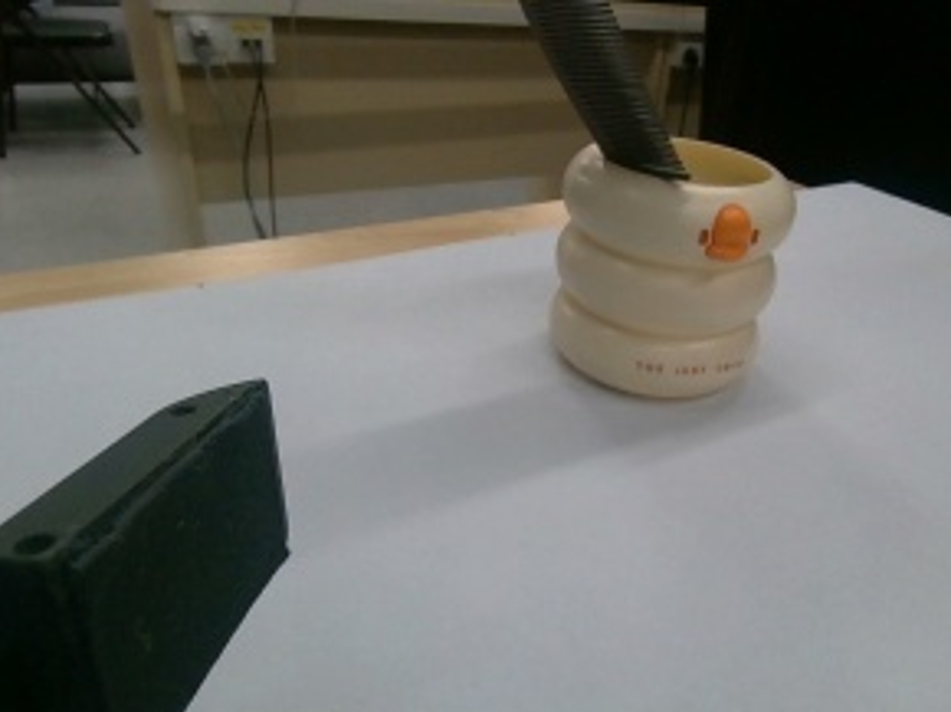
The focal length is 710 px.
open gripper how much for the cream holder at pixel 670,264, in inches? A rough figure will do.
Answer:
About 4 in.
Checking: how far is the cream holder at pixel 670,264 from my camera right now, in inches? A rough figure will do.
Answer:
Its depth is about 12 in.
